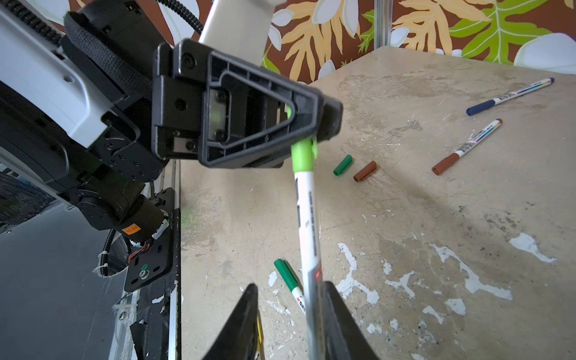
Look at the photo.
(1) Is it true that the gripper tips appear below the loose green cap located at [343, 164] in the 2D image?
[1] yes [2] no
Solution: [1] yes
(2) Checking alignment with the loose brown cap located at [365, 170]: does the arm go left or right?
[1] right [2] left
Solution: [1] right
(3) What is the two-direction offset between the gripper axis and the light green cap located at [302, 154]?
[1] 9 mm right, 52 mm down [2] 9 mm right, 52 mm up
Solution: [2] 9 mm right, 52 mm up
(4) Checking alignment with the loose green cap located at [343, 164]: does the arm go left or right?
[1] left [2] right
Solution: [2] right
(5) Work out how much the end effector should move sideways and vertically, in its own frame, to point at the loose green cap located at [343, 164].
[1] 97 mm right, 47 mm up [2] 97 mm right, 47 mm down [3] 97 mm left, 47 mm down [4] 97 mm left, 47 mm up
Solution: [2] 97 mm right, 47 mm down
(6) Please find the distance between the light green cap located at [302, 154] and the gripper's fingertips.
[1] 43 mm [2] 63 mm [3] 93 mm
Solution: [2] 63 mm
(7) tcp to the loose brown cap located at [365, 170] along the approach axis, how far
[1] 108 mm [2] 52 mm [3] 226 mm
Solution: [3] 226 mm
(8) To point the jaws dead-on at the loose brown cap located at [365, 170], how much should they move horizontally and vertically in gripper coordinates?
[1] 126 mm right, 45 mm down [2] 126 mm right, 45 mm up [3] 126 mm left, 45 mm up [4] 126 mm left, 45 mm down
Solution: [1] 126 mm right, 45 mm down
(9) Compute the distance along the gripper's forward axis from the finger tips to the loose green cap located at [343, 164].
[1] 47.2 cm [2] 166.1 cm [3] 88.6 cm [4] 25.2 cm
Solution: [4] 25.2 cm
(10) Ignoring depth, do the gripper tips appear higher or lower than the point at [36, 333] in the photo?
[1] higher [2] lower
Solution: [1] higher
